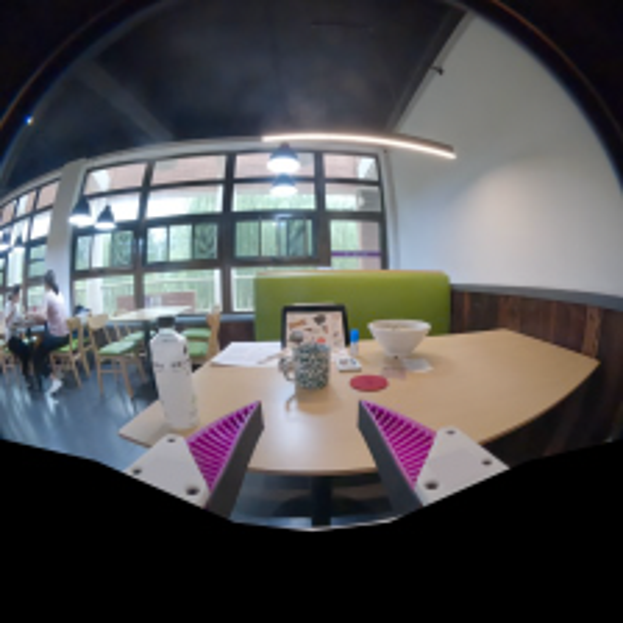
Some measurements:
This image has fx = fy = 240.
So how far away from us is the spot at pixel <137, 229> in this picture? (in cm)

265.0 centimeters

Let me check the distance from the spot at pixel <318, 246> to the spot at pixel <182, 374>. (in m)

3.159 meters

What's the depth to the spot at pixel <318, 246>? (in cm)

331.5 centimeters

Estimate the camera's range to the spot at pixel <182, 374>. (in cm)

32.9 centimeters

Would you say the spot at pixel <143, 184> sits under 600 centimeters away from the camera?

Yes

